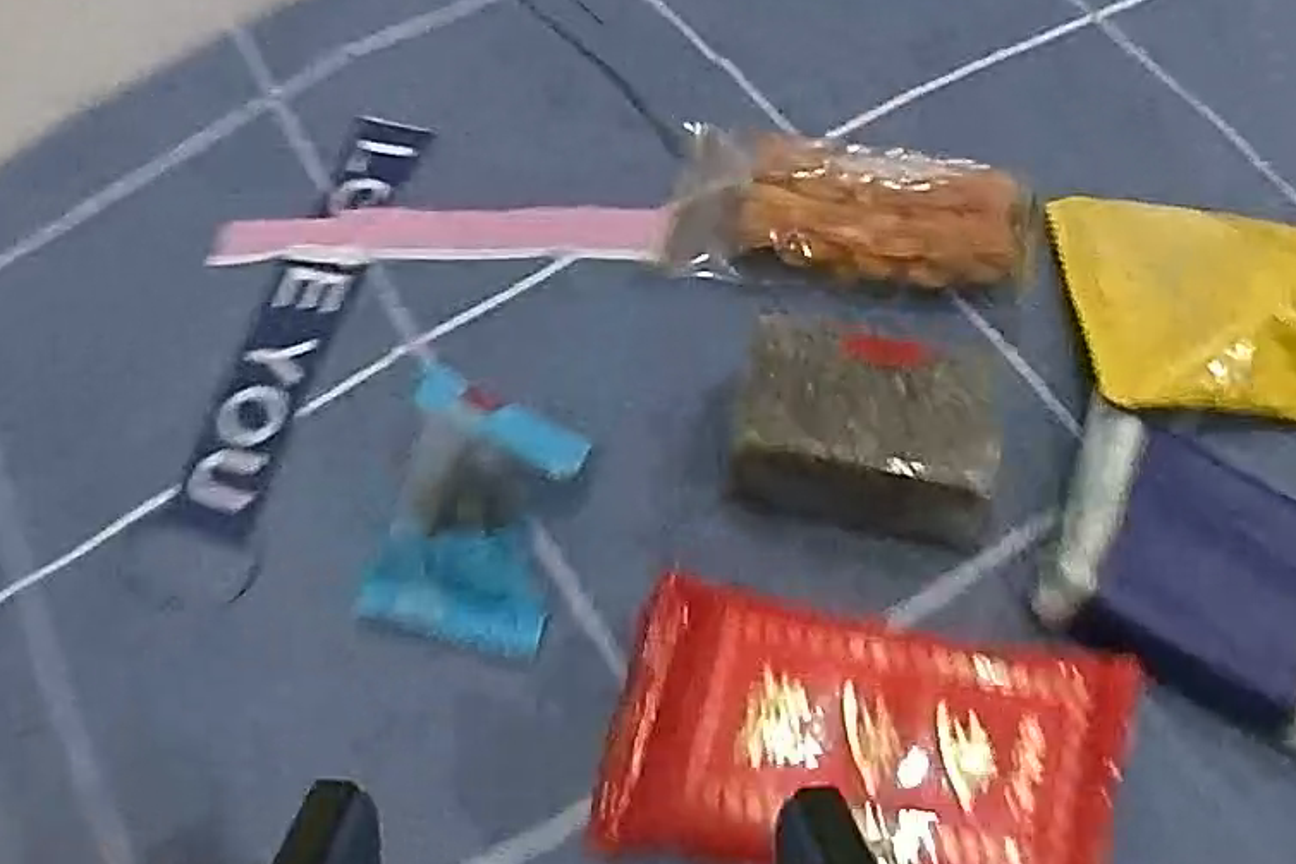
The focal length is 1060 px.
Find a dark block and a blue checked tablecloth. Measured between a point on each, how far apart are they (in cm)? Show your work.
Dark block: at (863, 432), depth ≈ 21.8 cm
Blue checked tablecloth: at (937, 28), depth ≈ 30.1 cm
Offset across the image ≈ 15.2 cm
Depth offset = 30.1 − 21.8 = 8.3 cm
Straight-line distance = √(offset across the image² + depth offset²) = √(15.2² + 8.3²) = 17.3 cm
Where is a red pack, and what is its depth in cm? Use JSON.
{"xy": [868, 749], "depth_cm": 20.2}
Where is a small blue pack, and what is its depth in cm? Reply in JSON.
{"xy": [473, 526], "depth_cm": 22.8}
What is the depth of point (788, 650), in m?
0.21
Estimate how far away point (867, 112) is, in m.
0.29
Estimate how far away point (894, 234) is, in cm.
24.8
